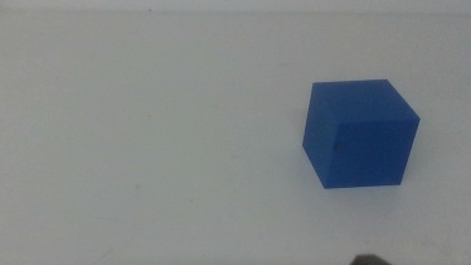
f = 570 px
Please work out how wide the small matte deep blue cube at (x=363, y=120) is. Round it. Don't use digits. Seven centimetres
